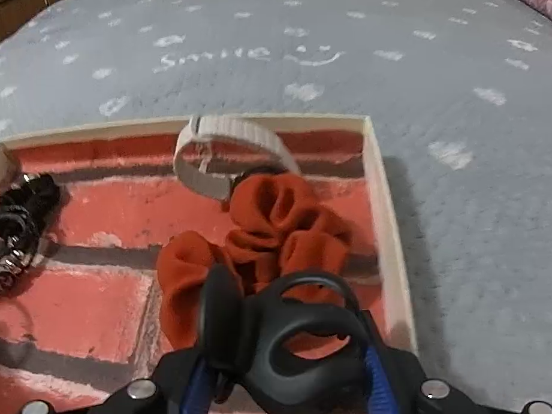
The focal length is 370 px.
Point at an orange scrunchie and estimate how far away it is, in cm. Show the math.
Pixel: (283, 231)
Opposite edges: (162, 289), (328, 208)
Span in the image = sqrt((328 - 162)**2 + (289 - 208)**2) = 185 px
True span ~ 8.3 cm
Depth = focal length * true span / span in the image = 370 * 8.3 / 185 = 16.6 cm
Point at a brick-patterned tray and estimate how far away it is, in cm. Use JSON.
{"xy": [77, 331], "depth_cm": 17.2}
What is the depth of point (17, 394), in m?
0.14
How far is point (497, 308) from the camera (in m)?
0.17
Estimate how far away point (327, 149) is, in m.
0.26
